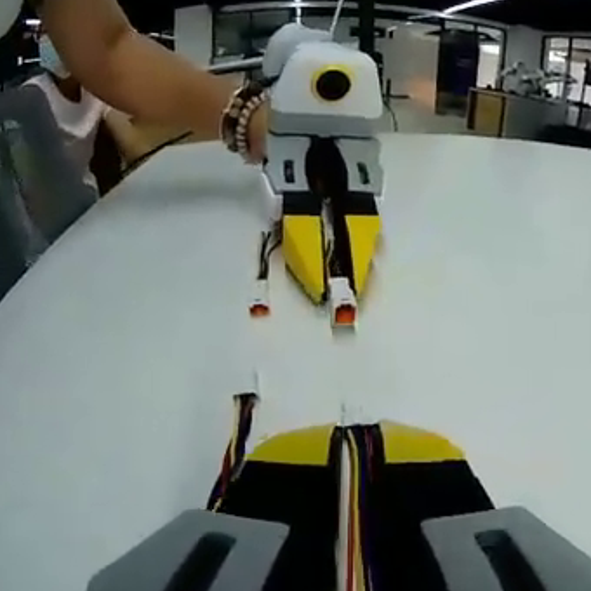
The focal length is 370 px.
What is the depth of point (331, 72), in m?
0.21
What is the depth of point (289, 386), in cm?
14.4
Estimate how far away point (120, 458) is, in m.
0.10
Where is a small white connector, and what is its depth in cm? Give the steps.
Location: (343, 303)
Opposite edges: (342, 278), (342, 327)
Size in the image = 327 - 278 = 49 px
Actual size ≈ 2.4 cm
Distance from the camera = focal length × actual size / size in the image = 370 × 2.4 / 49 = 18.1 cm
